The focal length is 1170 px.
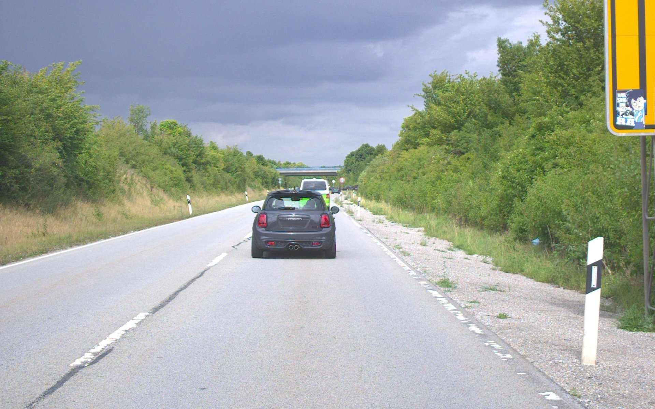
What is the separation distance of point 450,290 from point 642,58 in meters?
5.52

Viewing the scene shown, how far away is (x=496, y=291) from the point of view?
58.1 ft

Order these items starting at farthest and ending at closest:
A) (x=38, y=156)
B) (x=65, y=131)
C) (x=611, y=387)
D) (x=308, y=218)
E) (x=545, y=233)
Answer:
(x=65, y=131)
(x=38, y=156)
(x=545, y=233)
(x=308, y=218)
(x=611, y=387)

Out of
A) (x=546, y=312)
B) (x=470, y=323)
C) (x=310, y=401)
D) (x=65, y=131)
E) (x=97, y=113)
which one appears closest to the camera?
(x=310, y=401)

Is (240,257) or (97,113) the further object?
(97,113)

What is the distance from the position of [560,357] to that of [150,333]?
159 inches

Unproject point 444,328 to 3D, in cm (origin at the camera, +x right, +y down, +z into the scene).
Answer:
(126, 134, 1238)

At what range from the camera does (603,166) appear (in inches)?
968

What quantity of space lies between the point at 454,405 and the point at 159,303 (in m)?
7.20

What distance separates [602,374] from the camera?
9.46 meters

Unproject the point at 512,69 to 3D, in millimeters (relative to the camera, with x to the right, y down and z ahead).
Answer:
(8469, -5898, 53013)

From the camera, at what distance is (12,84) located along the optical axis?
44875 mm

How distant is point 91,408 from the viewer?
773 cm

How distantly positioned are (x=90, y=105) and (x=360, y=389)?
41.1 meters

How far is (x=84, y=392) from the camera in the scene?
27.7 ft

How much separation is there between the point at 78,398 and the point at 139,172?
215 ft

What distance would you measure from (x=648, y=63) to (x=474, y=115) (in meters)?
47.5

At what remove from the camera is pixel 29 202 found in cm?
4034

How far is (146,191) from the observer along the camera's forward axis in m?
69.7

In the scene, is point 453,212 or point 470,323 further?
point 453,212

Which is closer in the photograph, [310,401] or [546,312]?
[310,401]

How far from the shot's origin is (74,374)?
9.17 m

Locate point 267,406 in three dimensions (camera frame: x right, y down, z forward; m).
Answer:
(-0.40, 1.40, 7.97)
